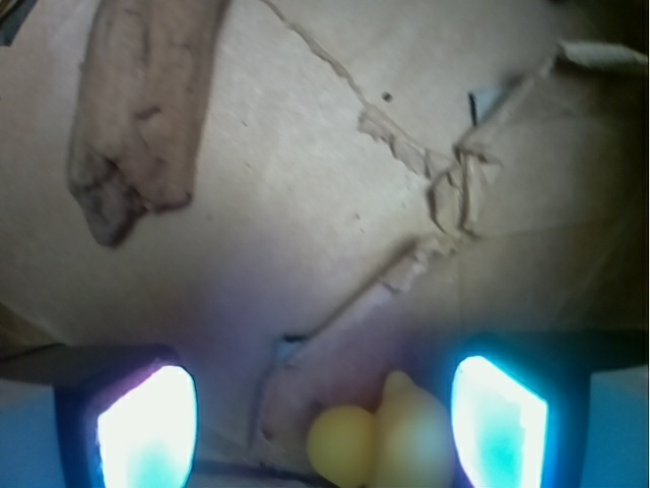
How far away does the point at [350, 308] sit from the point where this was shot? ~5.5 inches
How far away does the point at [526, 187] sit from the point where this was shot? ~5.7 inches
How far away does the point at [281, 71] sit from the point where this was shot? ~5.0 inches
